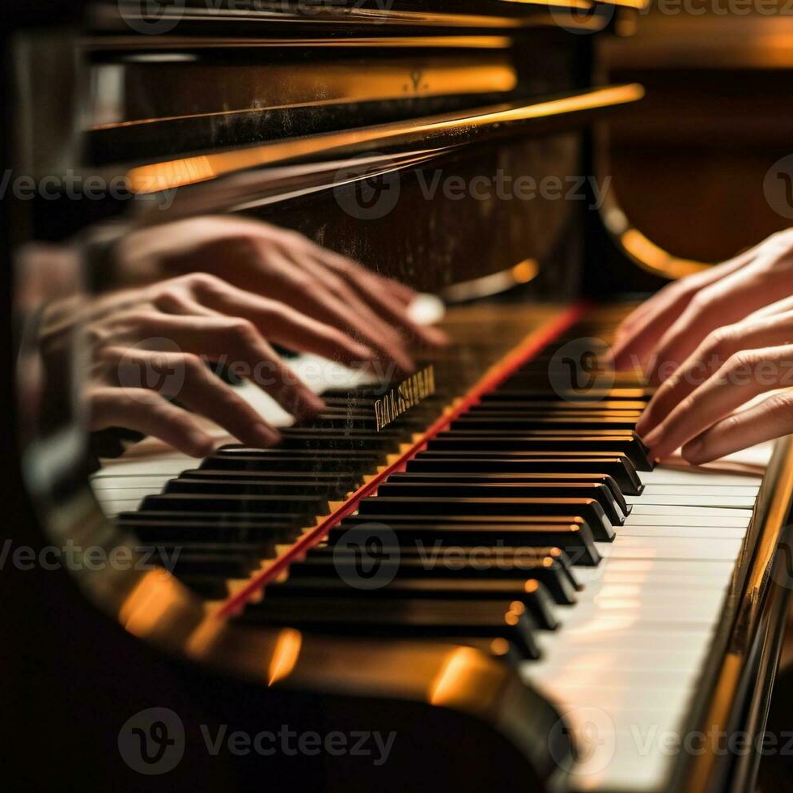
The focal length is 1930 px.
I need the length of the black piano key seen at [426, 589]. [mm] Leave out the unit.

98

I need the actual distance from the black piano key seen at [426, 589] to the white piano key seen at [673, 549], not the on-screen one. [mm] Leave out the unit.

118

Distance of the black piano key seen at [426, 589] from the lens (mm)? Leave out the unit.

662

